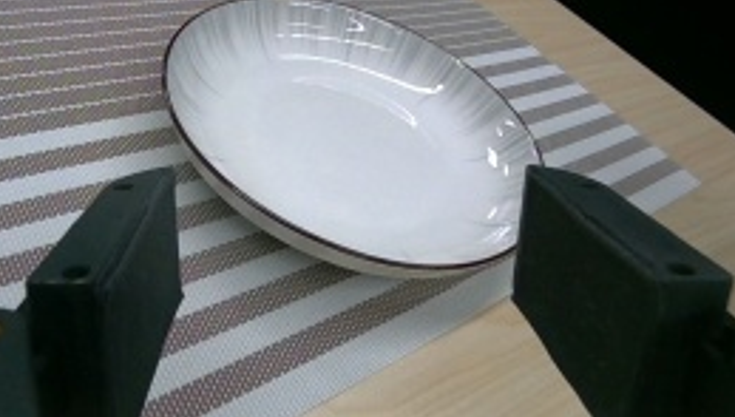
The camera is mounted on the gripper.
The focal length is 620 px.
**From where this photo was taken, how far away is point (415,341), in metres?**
About 0.245 m from the camera.

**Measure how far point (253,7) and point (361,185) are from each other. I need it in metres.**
About 0.108 m.

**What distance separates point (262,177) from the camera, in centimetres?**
Somewhere near 27.2 cm.

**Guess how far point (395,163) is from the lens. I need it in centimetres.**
About 31.5 cm from the camera.

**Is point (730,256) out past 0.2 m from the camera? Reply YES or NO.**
YES

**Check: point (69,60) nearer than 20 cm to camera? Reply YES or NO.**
NO

